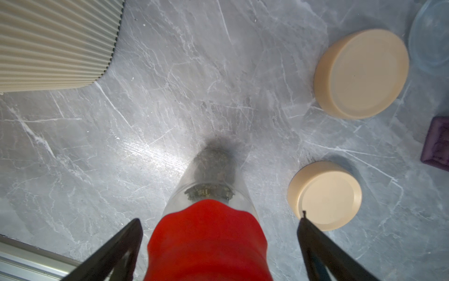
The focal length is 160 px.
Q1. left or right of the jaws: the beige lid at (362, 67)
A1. right

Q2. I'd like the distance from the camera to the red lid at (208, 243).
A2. about 6.7 centimeters

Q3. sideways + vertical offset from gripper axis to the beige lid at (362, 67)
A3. right by 14.1 centimeters; up by 7.6 centimeters

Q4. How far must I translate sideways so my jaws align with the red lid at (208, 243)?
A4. left by 0.5 centimeters

